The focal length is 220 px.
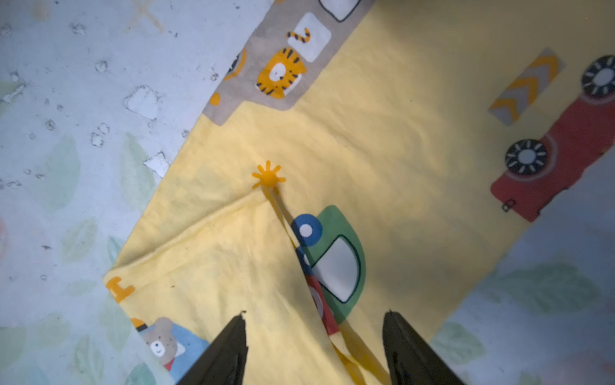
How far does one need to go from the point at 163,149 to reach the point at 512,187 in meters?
0.21

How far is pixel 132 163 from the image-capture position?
136 mm

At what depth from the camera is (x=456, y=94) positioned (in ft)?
0.39

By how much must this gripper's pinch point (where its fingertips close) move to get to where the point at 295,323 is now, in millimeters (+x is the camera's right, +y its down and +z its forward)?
(-10, 22, 39)

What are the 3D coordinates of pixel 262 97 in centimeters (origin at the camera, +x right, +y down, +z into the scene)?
(-2.7, -5.4, 12.4)

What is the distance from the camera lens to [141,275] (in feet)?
0.46

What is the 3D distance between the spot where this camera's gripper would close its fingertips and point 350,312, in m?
0.05

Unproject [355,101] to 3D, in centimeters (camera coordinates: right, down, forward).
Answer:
(2.6, -5.1, 12.1)

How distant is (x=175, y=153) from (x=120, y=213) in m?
0.05

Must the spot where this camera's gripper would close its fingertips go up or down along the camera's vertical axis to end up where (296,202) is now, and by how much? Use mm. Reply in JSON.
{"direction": "up", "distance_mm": 48}

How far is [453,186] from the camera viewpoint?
0.407ft

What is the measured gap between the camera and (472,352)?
13.3 centimetres

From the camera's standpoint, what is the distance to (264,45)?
4.87 inches

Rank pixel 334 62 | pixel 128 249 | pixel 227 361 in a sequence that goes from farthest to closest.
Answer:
pixel 128 249 > pixel 334 62 > pixel 227 361

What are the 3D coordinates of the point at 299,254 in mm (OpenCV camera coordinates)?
(-6, 32, 130)

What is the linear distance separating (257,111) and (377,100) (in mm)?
68

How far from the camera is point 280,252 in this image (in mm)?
130

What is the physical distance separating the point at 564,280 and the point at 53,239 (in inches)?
12.71

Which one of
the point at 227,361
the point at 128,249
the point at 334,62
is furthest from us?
the point at 128,249

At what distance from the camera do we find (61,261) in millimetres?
146

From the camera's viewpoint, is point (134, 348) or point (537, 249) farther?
point (134, 348)

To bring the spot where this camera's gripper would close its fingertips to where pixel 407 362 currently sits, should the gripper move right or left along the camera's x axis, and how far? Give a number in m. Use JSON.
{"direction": "right", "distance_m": 0.032}

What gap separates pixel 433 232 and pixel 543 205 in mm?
60

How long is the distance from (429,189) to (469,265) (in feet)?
0.16

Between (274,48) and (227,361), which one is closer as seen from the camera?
(227,361)

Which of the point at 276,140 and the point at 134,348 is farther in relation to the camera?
the point at 134,348

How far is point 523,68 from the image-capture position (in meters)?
0.12
